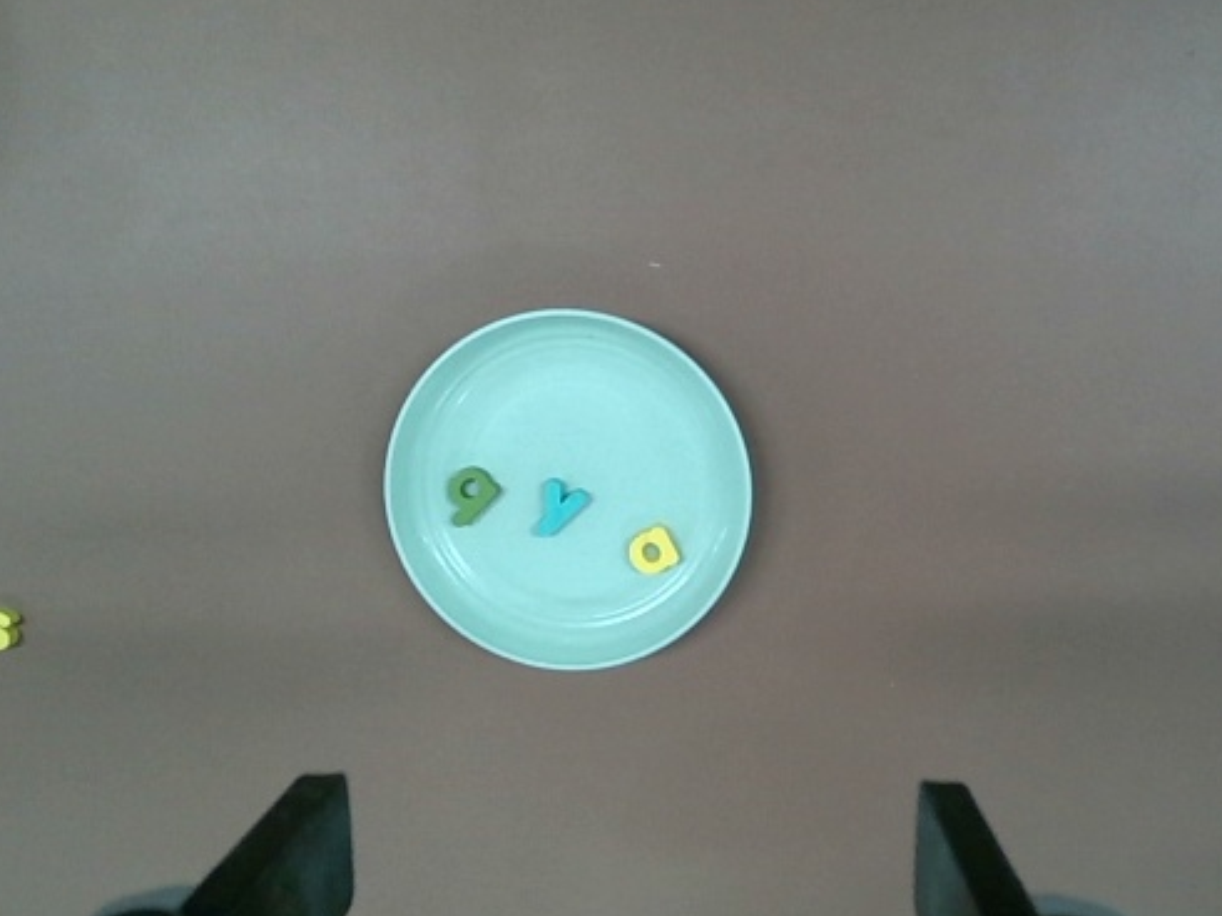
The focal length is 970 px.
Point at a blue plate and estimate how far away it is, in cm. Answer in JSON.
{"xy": [608, 546], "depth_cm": 54.3}
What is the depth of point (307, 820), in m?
0.134
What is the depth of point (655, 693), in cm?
56.2
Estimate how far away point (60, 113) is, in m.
0.518
